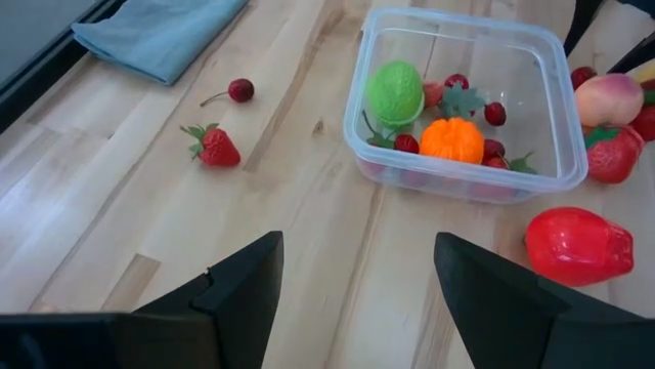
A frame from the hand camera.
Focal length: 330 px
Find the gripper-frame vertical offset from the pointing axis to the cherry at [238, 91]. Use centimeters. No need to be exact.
The TCP, moving up or down in the tool frame to center on the cherry at [238, 91], needs to go 3 centimeters up.
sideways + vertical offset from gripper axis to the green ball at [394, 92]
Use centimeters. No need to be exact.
The gripper should go 4 centimeters right and 4 centimeters up.
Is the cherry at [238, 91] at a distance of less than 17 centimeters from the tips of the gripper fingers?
No
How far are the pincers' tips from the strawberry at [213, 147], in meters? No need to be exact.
It measures 0.21 meters.
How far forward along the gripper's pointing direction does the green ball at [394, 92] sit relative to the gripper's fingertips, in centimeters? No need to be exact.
20 centimeters more.
